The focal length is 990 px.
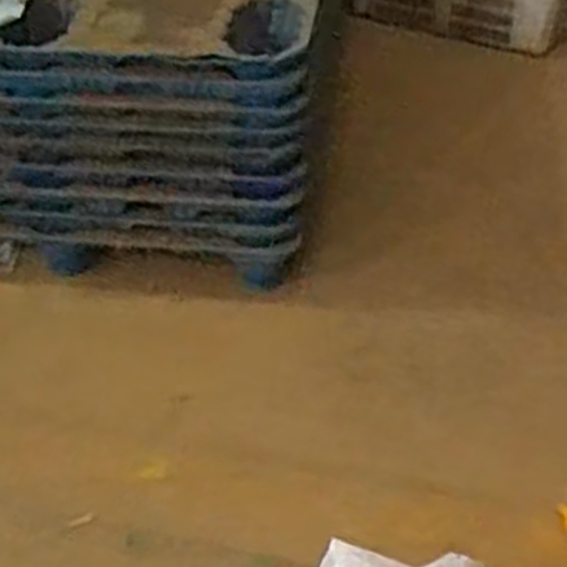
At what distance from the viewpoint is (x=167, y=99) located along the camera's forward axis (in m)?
1.75

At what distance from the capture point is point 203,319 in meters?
1.96

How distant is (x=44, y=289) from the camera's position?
2076 mm

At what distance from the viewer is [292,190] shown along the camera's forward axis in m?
1.91

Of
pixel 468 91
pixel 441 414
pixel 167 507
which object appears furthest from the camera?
pixel 468 91

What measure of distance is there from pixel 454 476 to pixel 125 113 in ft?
2.87

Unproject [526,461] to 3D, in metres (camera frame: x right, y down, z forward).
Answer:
(0.427, 0.315, 1.763)

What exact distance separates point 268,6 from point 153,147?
0.32 m

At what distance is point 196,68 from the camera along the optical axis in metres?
1.70

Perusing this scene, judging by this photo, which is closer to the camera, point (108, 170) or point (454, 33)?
point (108, 170)

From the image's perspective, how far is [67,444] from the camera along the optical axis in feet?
5.93

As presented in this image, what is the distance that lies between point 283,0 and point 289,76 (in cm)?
14.2

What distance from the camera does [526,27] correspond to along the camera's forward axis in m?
2.62

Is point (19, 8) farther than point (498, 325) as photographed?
No

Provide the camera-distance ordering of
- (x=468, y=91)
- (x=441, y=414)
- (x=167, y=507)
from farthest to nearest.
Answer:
(x=468, y=91) > (x=441, y=414) > (x=167, y=507)

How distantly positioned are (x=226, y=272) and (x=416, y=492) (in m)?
0.57

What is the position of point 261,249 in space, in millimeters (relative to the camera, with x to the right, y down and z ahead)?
(-43, -65, 1954)

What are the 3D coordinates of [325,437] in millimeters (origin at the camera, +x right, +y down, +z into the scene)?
(75, 280, 1784)

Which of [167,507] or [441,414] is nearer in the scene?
[167,507]

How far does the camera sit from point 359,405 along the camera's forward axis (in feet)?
6.02

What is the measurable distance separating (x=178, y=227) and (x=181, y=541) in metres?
0.62

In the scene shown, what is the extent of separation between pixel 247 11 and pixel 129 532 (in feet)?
2.97

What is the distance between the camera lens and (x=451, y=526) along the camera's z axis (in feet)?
5.63
